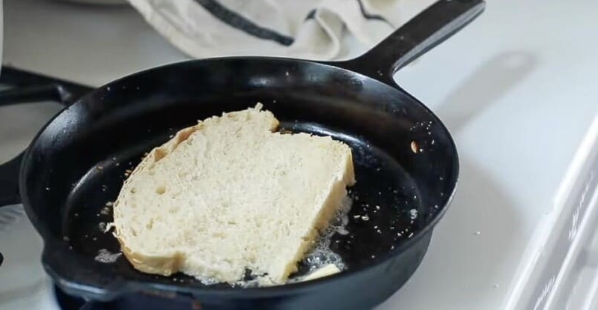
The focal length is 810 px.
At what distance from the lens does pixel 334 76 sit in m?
0.54

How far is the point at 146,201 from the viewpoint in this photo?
0.47 metres

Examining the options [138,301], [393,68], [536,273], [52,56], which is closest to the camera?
[138,301]

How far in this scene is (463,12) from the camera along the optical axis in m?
0.58

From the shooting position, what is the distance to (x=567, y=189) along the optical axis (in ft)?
1.61

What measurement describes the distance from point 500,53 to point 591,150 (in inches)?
5.6

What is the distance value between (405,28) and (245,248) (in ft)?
0.71

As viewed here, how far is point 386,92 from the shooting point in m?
0.53

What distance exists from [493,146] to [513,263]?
12 cm

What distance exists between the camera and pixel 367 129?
0.54m

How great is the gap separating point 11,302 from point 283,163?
0.57 ft

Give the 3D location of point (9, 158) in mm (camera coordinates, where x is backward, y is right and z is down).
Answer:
(-561, -197, 2)

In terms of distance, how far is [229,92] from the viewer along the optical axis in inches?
22.0

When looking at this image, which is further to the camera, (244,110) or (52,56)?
(52,56)

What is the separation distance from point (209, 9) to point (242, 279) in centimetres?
32

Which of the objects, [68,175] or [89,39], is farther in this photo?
[89,39]

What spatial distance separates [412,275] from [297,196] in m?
0.08

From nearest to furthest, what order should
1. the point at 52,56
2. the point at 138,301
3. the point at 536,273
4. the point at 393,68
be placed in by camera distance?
the point at 138,301 < the point at 536,273 < the point at 393,68 < the point at 52,56

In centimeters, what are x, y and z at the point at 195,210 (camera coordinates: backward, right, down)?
(-46, -6, 3)

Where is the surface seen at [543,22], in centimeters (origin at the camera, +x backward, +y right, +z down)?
(-68, 20, -11)

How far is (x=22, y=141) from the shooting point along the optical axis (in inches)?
22.7

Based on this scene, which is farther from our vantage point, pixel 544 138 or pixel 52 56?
pixel 52 56

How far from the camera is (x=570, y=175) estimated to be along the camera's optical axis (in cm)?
50
